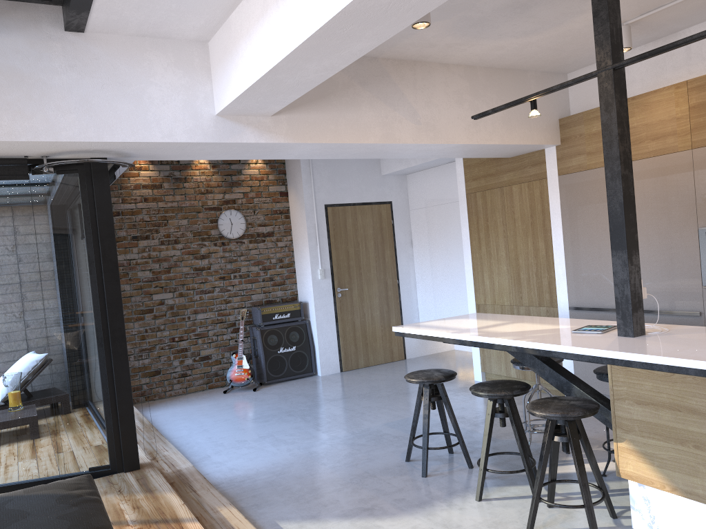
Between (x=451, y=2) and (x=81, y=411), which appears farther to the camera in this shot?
(x=81, y=411)

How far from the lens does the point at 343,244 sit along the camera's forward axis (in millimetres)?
7760

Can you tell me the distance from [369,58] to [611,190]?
6.54 ft

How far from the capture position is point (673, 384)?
2.67 meters

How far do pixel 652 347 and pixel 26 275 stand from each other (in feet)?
12.0

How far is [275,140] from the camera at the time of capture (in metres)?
3.98

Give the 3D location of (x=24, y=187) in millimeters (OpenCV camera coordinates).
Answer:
(-2081, -551, 3872)

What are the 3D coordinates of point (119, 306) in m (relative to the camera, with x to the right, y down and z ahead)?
(-1.52, 0.21, 3.98)

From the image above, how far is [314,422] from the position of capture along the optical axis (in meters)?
5.51

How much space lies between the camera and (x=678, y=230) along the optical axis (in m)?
4.42

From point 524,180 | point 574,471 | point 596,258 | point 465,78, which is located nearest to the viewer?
point 574,471

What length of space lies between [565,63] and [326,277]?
12.5ft

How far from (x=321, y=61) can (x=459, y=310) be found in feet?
16.6

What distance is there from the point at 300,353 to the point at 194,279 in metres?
1.56

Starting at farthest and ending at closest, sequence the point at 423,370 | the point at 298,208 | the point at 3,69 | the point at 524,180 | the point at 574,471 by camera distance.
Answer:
the point at 298,208 > the point at 524,180 > the point at 423,370 > the point at 574,471 > the point at 3,69

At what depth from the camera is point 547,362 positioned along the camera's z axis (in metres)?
3.81

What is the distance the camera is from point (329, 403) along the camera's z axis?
6139 mm

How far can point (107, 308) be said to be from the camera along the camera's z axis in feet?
12.9

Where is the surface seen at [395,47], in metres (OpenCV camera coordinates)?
(0.29, -1.56, 4.20)

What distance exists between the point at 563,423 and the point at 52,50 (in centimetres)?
336

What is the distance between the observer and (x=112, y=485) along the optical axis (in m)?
3.76

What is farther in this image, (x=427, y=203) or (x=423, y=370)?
(x=427, y=203)

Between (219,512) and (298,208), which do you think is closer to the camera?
(219,512)
